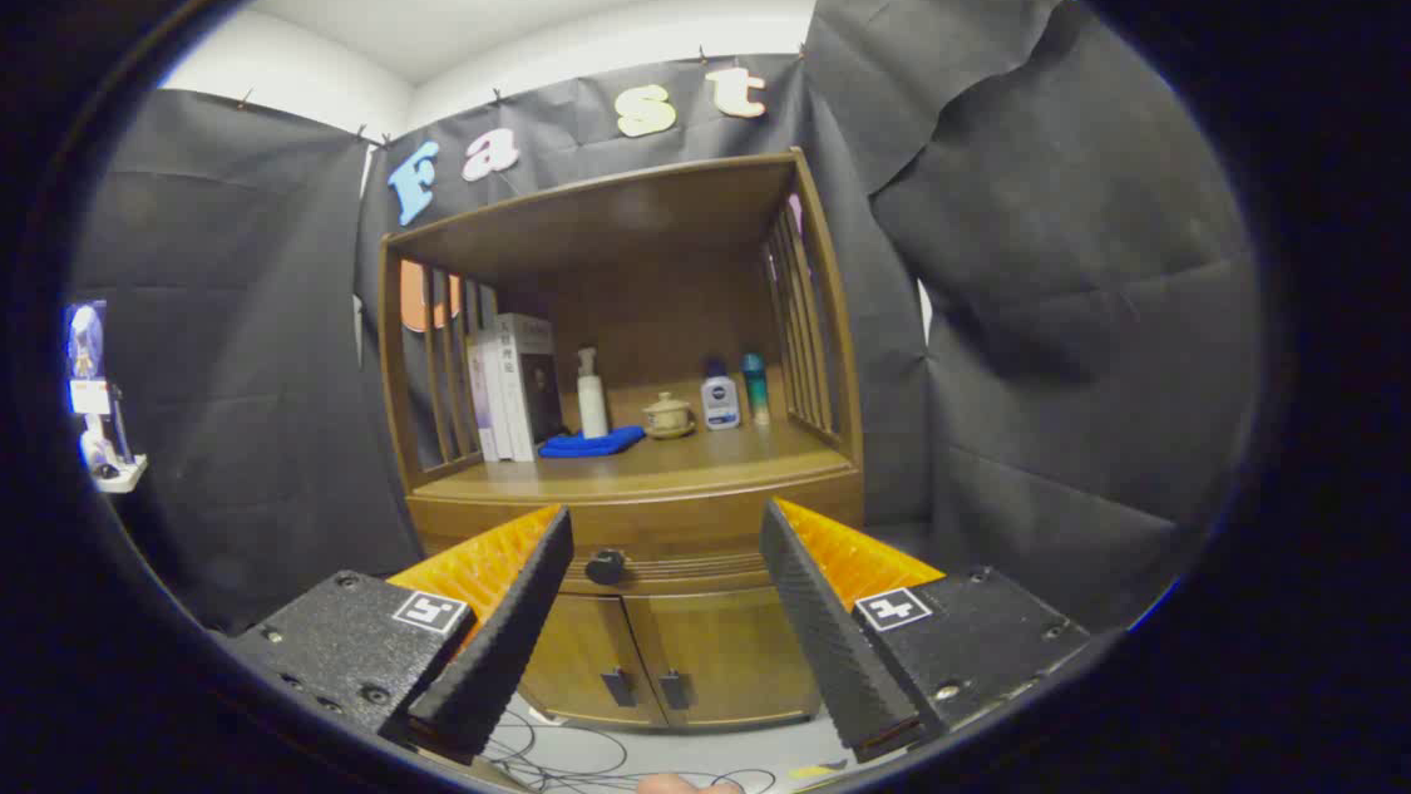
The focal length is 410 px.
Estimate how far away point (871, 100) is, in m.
0.774
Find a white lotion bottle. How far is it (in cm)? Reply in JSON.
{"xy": [588, 388], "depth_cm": 70.2}
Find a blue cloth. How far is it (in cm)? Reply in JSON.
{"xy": [566, 447], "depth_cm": 60.8}
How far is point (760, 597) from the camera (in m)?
0.341
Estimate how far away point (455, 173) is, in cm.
123.4
